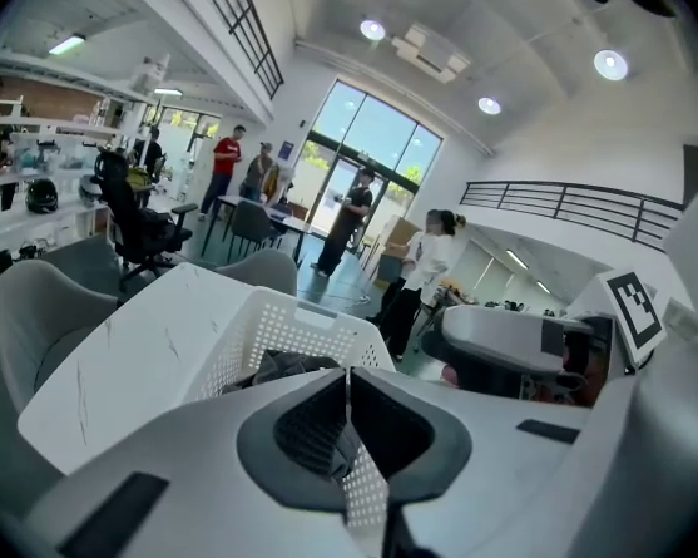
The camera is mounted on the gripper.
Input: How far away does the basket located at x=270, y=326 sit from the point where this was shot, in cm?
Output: 35.3 cm
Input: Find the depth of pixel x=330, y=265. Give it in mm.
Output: 3180 mm
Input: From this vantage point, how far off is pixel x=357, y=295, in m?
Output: 3.117 m
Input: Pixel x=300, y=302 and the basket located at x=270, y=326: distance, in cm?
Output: 8.1 cm
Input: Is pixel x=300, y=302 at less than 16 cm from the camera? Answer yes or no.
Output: no
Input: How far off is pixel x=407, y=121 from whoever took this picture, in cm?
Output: 437.7 cm
